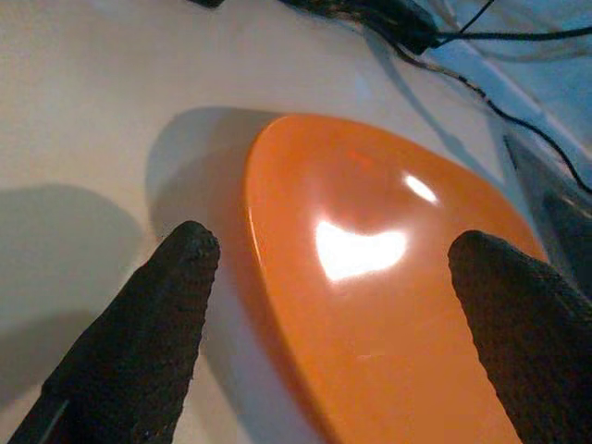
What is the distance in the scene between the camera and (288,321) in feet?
0.395

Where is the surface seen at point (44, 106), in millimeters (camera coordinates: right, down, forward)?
(-89, -41, 130)

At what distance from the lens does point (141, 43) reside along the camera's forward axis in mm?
176

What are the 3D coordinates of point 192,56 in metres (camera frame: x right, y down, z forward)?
(-0.055, -0.087, 0.193)

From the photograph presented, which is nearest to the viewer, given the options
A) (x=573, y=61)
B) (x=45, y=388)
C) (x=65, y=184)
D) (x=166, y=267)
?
(x=45, y=388)

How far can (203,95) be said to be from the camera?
0.181 metres

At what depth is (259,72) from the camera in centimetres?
22.1

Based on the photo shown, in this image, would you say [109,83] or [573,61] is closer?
[109,83]

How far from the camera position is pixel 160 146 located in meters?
0.150

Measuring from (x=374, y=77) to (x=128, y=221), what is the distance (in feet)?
0.863

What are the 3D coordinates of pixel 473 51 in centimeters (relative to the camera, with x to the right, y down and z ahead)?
(21.8, -21.4, 45.6)

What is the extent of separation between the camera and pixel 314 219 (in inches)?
6.59

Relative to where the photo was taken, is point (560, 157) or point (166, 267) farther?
point (560, 157)

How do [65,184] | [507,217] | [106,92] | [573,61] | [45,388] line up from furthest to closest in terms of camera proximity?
[573,61]
[507,217]
[106,92]
[65,184]
[45,388]

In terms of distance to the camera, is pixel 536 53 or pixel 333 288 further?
pixel 536 53

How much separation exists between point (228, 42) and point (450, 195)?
169mm

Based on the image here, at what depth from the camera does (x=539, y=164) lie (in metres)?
0.476

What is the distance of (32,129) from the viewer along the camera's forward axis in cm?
12.4

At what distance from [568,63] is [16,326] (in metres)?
0.585

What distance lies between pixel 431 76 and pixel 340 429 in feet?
1.302

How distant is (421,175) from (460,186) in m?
0.034

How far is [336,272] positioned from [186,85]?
0.114 metres

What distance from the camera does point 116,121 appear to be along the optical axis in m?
0.144
